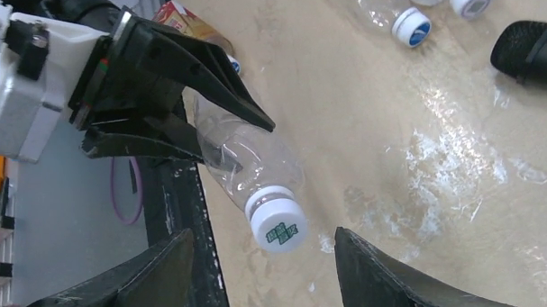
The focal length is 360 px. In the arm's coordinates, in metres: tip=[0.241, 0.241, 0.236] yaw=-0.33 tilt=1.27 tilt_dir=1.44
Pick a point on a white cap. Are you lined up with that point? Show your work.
White cap: pixel (279, 226)
Going straight down, the gripper lands at: (393, 279)
Gap right in the image ≈ -0.012 m
Gap up in the image ≈ 0.014 m
Image right, in the arm's axes = (cos(yaw), sin(yaw)) = (cos(-0.33), sin(-0.33)) = (0.946, -0.324)
Image up, in the arm's axes = (-sin(yaw), cos(yaw)) = (0.324, 0.946)
Move = gap right * image right + gap up * image up = -0.012 * (0.946, -0.324) + 0.014 * (0.324, 0.946) = (-0.007, 0.017) m
Goal = tip + move = (0.241, 0.241) + (-0.007, 0.017) = (0.234, 0.258) m
Length of the move = sqrt((-0.007)^2 + 0.017^2) = 0.018 m
Lined up (within 0.02 m)? 0.018 < 0.02, so yes
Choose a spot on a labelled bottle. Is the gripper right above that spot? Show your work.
Labelled bottle: pixel (255, 167)
Going straight down, the gripper lands at: (393, 279)
Gap right in the image ≈ -0.030 m
Gap up in the image ≈ 0.052 m
Image right, in the arm's axes = (cos(yaw), sin(yaw)) = (cos(-0.33), sin(-0.33)) = (0.946, -0.324)
Image up, in the arm's axes = (-sin(yaw), cos(yaw)) = (0.324, 0.946)
Move = gap right * image right + gap up * image up = -0.030 * (0.946, -0.324) + 0.052 * (0.324, 0.946) = (-0.012, 0.059) m
Goal = tip + move = (0.241, 0.241) + (-0.012, 0.059) = (0.229, 0.300) m
Length of the move = sqrt((-0.012)^2 + 0.059^2) = 0.060 m
Lined up (within 0.02 m)? 0.060 >= 0.02, so no
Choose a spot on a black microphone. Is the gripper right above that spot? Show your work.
Black microphone: pixel (520, 50)
Going straight down, the gripper lands at: (393, 279)
Gap right in the image ≈ 0.128 m
Gap up in the image ≈ 0.166 m
Image right, in the arm's axes = (cos(yaw), sin(yaw)) = (cos(-0.33), sin(-0.33)) = (0.946, -0.324)
Image up, in the arm's axes = (-sin(yaw), cos(yaw)) = (0.324, 0.946)
Move = gap right * image right + gap up * image up = 0.128 * (0.946, -0.324) + 0.166 * (0.324, 0.946) = (0.175, 0.116) m
Goal = tip + move = (0.241, 0.241) + (0.175, 0.116) = (0.416, 0.357) m
Length of the move = sqrt(0.175^2 + 0.116^2) = 0.210 m
Lined up (within 0.02 m)? 0.210 >= 0.02, so no
